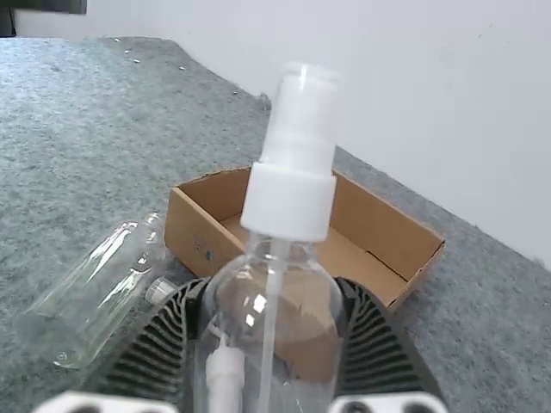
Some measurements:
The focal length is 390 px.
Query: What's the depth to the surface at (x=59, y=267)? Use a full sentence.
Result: The camera is separated from the surface at (x=59, y=267) by 262 millimeters.
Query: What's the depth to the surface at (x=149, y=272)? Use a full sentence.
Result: The camera is separated from the surface at (x=149, y=272) by 278 millimeters.
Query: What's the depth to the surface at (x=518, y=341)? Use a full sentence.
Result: The camera is separated from the surface at (x=518, y=341) by 322 millimeters.
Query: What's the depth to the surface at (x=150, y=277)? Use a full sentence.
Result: The camera is separated from the surface at (x=150, y=277) by 275 millimeters.
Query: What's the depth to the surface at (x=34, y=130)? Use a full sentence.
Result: The camera is separated from the surface at (x=34, y=130) by 382 millimeters.
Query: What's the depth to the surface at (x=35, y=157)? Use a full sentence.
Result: The camera is separated from the surface at (x=35, y=157) by 348 millimeters.
